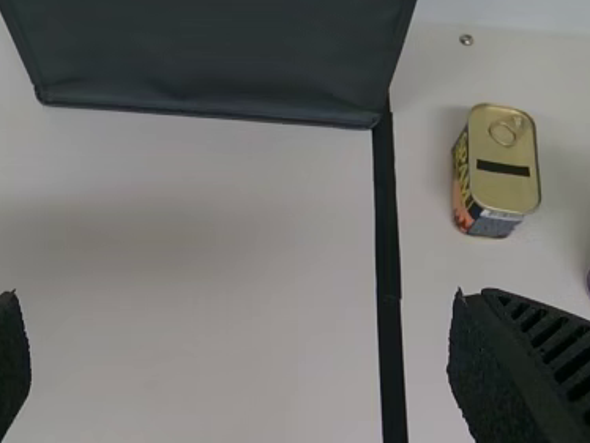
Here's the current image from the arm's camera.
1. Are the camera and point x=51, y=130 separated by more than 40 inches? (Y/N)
N.
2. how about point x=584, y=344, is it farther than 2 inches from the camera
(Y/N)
Y.
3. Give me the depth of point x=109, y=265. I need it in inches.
18.4 inches.
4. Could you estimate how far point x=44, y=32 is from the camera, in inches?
18.4 inches.
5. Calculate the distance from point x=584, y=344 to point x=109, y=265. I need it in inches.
16.5 inches.
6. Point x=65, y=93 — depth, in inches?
20.7 inches.
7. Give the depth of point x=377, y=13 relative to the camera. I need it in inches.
17.7 inches.
